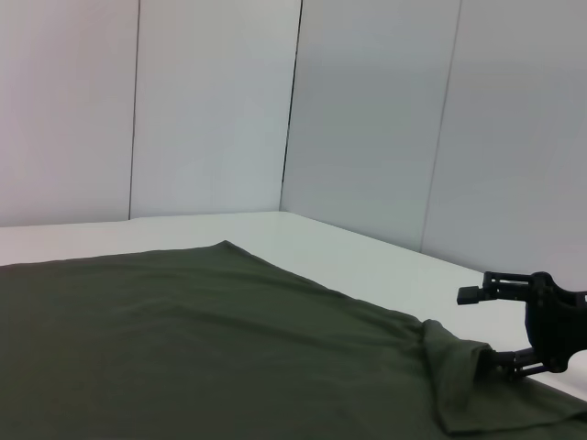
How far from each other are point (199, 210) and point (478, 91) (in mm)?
573

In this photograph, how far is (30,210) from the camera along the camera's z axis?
91.7 cm

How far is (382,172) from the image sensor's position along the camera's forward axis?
1.10 m

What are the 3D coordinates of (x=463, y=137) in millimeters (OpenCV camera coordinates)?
(308, -151, 982)

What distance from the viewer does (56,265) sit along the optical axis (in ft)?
2.43

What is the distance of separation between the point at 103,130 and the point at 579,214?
78.4 cm

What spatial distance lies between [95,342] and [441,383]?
1.069ft

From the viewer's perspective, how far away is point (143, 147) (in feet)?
3.37

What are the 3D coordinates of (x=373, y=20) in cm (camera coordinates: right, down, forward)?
(16.7, -39.4, 108.7)

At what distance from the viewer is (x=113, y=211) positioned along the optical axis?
1016 mm

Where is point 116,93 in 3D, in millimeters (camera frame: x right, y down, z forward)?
(-294, -226, 971)

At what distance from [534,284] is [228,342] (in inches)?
11.64

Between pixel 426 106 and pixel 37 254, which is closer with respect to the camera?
pixel 37 254

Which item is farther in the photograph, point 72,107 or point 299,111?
point 299,111

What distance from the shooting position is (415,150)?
104.8 centimetres

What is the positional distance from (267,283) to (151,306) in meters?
0.18

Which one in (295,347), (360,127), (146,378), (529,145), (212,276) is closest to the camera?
(146,378)

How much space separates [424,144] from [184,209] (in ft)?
1.58

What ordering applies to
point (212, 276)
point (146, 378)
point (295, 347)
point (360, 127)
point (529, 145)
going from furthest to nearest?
1. point (360, 127)
2. point (529, 145)
3. point (212, 276)
4. point (295, 347)
5. point (146, 378)

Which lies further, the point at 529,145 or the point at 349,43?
the point at 349,43

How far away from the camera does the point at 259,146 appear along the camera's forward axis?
1.21m

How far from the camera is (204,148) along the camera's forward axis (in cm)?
111.9

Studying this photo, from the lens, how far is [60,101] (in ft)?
2.99
